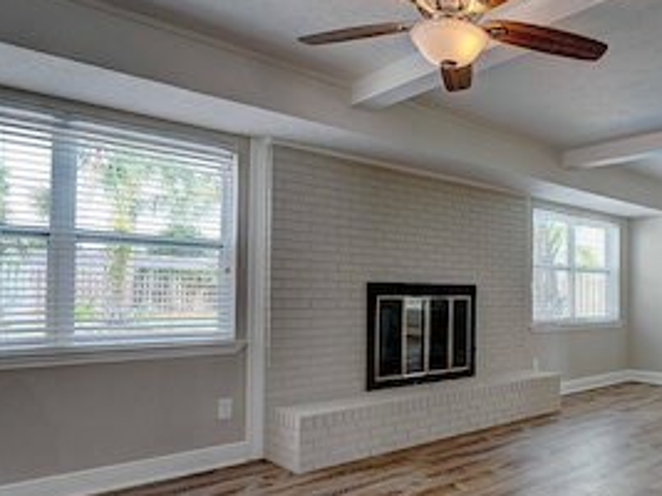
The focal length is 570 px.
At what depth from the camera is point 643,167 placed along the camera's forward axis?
5.37 m

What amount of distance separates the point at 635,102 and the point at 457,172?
1.65m

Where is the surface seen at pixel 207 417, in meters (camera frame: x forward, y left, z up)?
(4.08, 0.72, -1.14)

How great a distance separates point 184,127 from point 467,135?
6.51 feet

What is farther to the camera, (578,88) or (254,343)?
(254,343)

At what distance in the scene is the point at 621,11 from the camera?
7.92ft

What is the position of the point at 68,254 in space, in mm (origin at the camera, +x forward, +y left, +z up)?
(3777, 1365, -56)

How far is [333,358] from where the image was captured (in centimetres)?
446

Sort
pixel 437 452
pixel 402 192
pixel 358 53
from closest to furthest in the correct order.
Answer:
pixel 358 53, pixel 437 452, pixel 402 192

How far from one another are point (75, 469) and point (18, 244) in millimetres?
1284

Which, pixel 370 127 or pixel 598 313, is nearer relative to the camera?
pixel 370 127

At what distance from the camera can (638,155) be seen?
4410mm

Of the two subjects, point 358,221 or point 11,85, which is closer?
point 11,85

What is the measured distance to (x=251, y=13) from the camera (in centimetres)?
313

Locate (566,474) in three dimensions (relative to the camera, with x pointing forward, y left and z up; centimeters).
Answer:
(327, -149, -144)

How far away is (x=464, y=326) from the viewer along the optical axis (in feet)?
16.8

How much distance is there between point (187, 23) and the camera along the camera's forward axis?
3.35 m

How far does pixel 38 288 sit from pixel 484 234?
11.4ft

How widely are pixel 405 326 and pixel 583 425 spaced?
1771mm

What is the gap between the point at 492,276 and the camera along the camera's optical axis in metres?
5.42

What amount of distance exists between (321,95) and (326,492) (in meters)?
2.43

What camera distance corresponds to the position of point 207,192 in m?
4.22

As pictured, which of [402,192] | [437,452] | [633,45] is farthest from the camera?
[402,192]
